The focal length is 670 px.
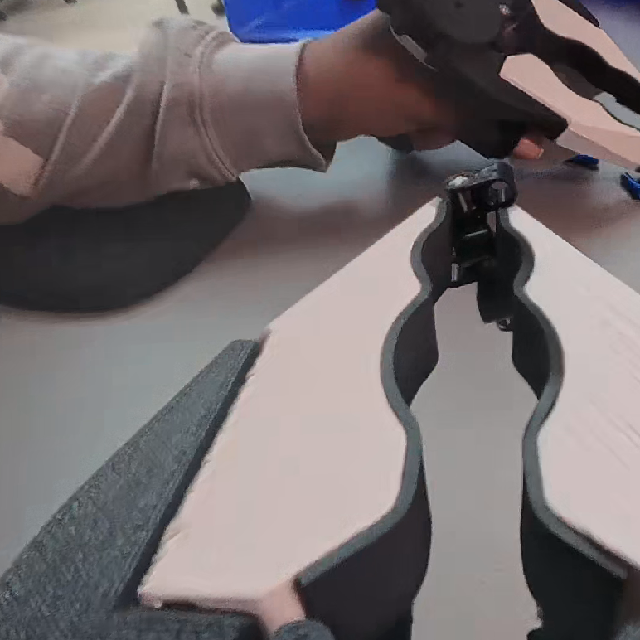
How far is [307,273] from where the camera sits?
34.7cm

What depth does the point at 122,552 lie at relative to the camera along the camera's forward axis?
75 mm

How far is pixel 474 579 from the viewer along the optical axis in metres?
0.200

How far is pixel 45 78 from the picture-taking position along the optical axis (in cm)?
38.4

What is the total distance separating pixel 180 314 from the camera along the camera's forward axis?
34.9cm

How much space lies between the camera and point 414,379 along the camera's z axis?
106 mm

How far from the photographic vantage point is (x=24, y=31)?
13.057 ft

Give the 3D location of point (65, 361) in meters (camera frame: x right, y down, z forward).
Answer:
(-0.109, 0.016, 0.346)

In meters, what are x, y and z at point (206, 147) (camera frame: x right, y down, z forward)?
(-0.055, -0.096, 0.379)

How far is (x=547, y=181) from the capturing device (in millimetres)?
350

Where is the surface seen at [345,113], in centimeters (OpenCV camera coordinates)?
(1.7, -11.1, 35.3)

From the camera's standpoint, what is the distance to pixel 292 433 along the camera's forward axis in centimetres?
8.4
